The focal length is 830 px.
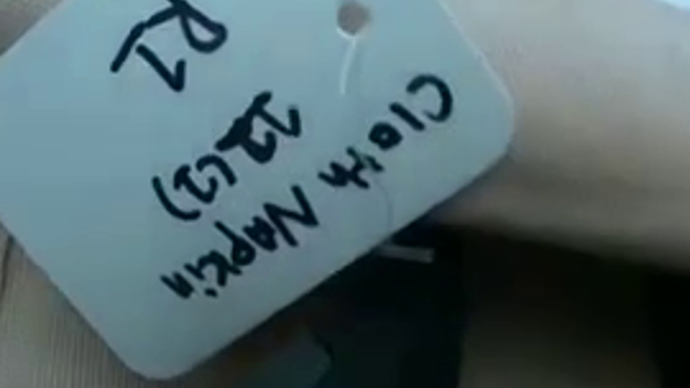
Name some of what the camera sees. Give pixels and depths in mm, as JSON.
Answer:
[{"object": "white paper tag", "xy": [238, 139], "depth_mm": 91}]

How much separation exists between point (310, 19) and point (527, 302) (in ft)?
0.17

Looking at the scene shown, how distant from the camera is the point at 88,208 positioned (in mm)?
99

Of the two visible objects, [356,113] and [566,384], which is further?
[566,384]

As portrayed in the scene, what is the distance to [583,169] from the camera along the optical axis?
90 millimetres

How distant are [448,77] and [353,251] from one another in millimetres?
21

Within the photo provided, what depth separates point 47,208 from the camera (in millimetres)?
100

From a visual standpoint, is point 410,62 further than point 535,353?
No

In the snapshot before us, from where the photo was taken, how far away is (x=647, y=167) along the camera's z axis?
0.09 meters

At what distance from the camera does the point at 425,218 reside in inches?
3.62

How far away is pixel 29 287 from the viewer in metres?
0.12

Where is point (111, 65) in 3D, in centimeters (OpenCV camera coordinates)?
(-2.5, -1.4, 9.4)

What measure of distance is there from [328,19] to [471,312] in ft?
0.16

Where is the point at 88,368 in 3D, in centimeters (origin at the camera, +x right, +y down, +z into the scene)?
(-3.1, 2.1, 11.2)

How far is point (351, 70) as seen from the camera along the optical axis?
87mm

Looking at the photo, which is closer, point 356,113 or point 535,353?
point 356,113

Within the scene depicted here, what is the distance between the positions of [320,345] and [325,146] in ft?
0.08

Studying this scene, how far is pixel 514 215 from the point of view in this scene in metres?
0.09
